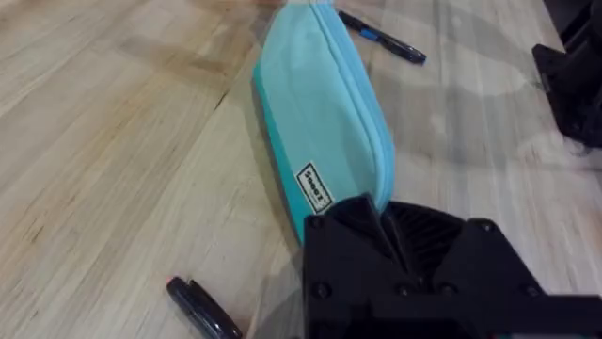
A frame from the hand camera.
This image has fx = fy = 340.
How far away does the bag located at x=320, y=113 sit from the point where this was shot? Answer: Around 22.7cm.
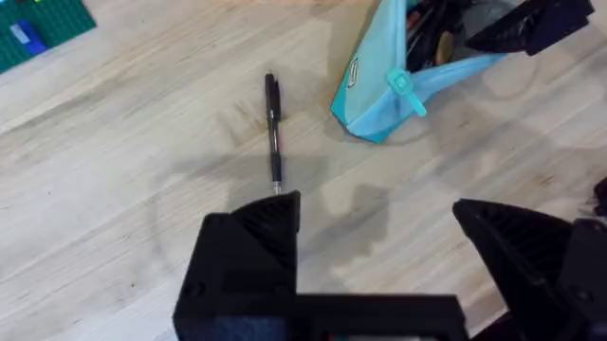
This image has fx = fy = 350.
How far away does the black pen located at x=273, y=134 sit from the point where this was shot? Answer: Around 40.7cm.
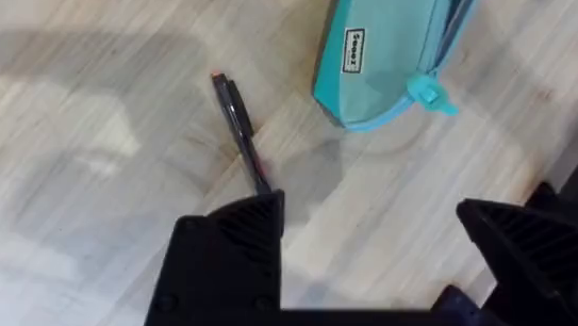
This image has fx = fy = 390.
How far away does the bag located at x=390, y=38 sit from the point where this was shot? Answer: Around 27.4cm.
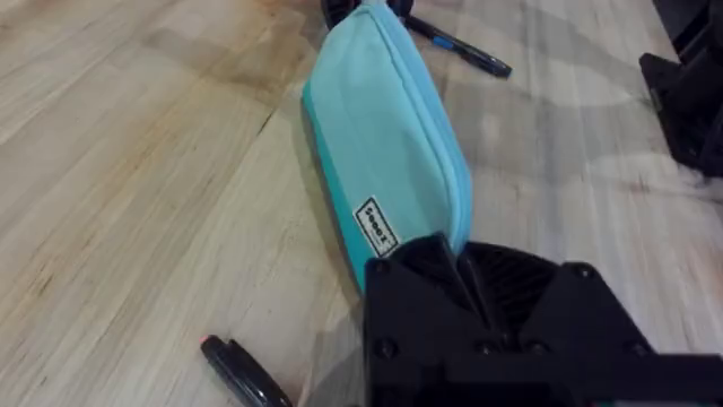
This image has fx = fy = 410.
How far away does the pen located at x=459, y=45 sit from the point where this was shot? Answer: Around 44.2cm.
